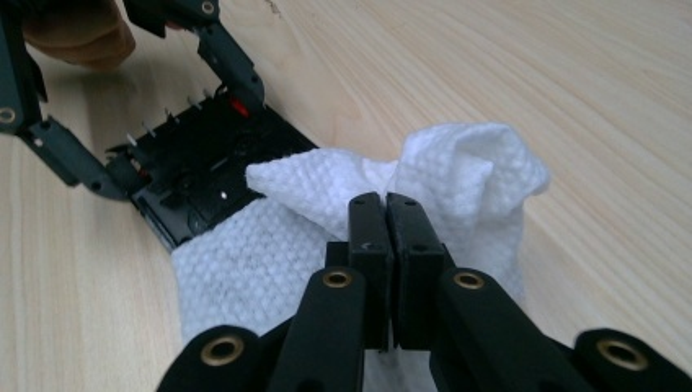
**Question:** Does the white textured wipe near (465, 172) or the spot at (617, 25) sit farther from the camera? Reply in plain English.
**Answer:** Seen from the camera, of the white textured wipe near (465, 172) and the spot at (617, 25) the further one is the spot at (617, 25).

**Question:** How far back from the lens is the spot at (162, 147) (m)? Roughly is fine. Reply in plain English.
**Answer:** The estimated depth of the spot at (162, 147) from the camera is 0.15m.

**Question:** How far off is the spot at (172, 103) from whoever took this picture (m)? Roughly is fine. Reply in plain English.
**Answer:** From the viewpoint of this photo, the spot at (172, 103) is 0.22m away.

**Question:** Which sits in front relative to the camera, the spot at (491, 80) or the spot at (41, 334)? Reply in plain English.
**Answer:** Comparing the spot at (491, 80) and the spot at (41, 334), the smaller distance from the camera belongs to the spot at (41, 334).

**Question:** What's the camera's distance to the spot at (534, 261) (m)? Roughly is fine. Reply in plain English.
**Answer:** Looking through the camera, the spot at (534, 261) is about 0.14m away.

**Question:** How far does the spot at (137, 321) lie from the point of view of this shot (m)? Roughly is fine. Reply in plain English.
**Answer:** The camera sees the spot at (137, 321) at a depth of 0.14m.

**Question:** Measure the spot at (491, 80) to the white textured wipe near (465, 172), straight line. In m, please. Roughly is fine. Reply in plain English.
**Answer:** Taking depth into account, the spot at (491, 80) and the white textured wipe near (465, 172) are 0.14m apart.

